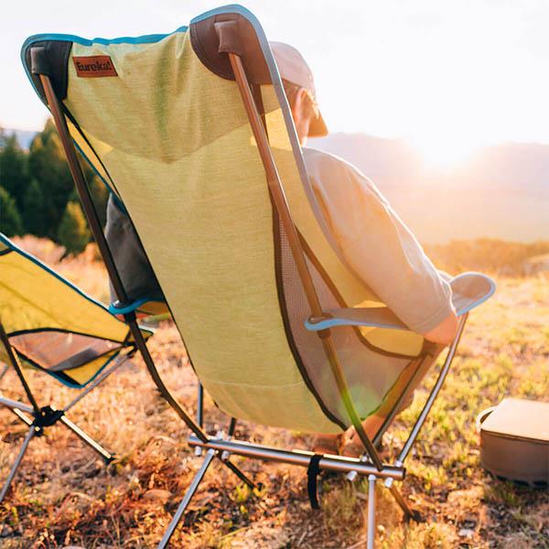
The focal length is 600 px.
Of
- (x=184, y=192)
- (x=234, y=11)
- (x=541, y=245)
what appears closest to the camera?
(x=234, y=11)

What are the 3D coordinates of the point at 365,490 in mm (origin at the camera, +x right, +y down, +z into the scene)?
(326, 776, 2164)

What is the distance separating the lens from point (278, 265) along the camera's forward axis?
142 cm

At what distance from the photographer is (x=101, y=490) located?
2.27 metres

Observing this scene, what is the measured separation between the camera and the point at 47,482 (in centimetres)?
234

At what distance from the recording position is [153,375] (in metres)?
1.73

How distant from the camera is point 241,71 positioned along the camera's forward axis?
3.70 ft

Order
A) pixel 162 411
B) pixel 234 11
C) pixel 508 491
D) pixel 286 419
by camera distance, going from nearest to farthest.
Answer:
pixel 234 11 → pixel 286 419 → pixel 508 491 → pixel 162 411

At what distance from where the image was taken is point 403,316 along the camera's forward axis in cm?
150

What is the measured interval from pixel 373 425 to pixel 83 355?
1.13 m

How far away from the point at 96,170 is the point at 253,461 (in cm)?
137

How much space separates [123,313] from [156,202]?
0.41m

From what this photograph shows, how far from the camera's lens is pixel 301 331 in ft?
4.93

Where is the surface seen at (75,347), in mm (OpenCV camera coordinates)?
(-782, 286, 2371)

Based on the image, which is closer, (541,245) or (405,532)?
(405,532)

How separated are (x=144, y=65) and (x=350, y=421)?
1039 millimetres

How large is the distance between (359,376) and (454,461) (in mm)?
948

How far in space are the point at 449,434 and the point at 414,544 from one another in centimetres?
86

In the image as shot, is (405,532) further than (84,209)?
Yes

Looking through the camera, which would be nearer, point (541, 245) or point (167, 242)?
point (167, 242)

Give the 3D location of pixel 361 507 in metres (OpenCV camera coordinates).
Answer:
(0.30, 0.80, 2.08)

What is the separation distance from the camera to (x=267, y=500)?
218 cm

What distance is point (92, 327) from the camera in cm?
227
